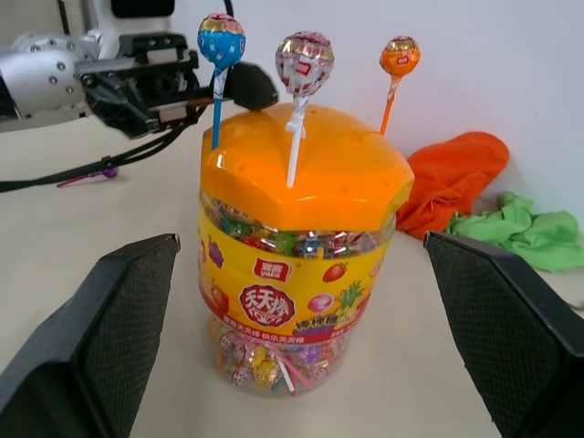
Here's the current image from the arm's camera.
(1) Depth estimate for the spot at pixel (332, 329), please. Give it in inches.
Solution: Estimated at 10.0 inches.
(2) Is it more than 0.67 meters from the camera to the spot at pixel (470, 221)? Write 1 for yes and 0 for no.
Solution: 0
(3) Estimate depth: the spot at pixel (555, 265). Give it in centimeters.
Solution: 49.0 centimeters from the camera.
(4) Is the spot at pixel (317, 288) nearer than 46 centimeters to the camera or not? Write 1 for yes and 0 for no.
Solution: 1
